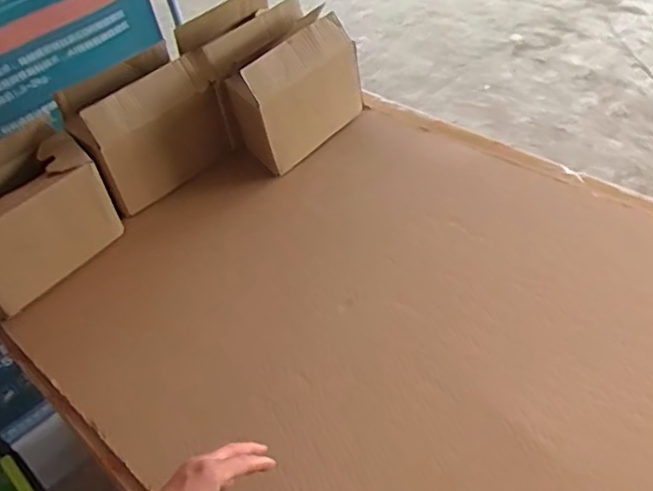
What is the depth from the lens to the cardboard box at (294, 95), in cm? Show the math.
Opposite edges: (239, 128), (356, 48)
Physical span across the view ≈ 21.7 cm
Span in the image = √((356 - 239)² + (128 - 48)²) = 142 px
Focal length ≈ 620 px
Depth = focal length × physical span / span in the image = 620 × 21.7 / 142 = 94.7 cm
